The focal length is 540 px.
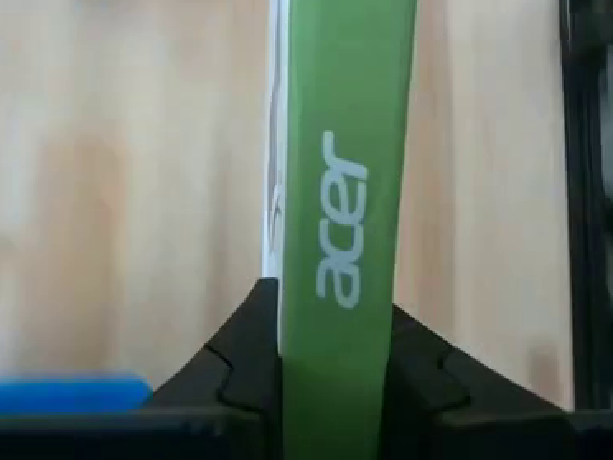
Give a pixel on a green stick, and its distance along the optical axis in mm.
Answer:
(346, 155), 64 mm

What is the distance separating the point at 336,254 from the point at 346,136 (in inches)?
0.57

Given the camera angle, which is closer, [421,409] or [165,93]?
[421,409]

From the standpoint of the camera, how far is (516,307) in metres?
0.28

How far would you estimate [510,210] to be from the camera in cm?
27.8

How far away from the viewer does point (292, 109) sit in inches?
2.51

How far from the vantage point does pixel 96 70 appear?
24.4 cm

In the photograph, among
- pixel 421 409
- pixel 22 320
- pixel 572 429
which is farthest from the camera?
pixel 22 320

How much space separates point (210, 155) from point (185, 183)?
1.8 cm

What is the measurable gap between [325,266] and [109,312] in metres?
0.20

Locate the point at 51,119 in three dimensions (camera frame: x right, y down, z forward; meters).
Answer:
(-0.120, -0.052, 0.240)

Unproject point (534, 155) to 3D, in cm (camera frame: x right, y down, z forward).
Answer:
(11.6, -3.8, 28.2)

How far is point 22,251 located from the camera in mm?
235

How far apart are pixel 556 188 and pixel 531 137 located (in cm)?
2.9

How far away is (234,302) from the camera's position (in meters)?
0.25

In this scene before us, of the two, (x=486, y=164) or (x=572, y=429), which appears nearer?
(x=572, y=429)

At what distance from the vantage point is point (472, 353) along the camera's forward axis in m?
0.27

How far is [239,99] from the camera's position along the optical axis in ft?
0.84
